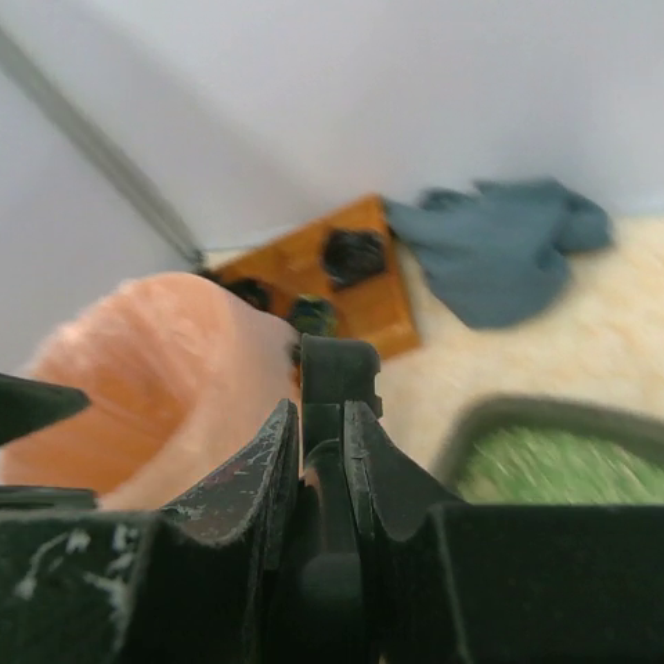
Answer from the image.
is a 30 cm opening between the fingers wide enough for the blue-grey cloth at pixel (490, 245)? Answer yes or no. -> Yes
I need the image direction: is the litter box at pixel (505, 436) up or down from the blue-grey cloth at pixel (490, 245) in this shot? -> down
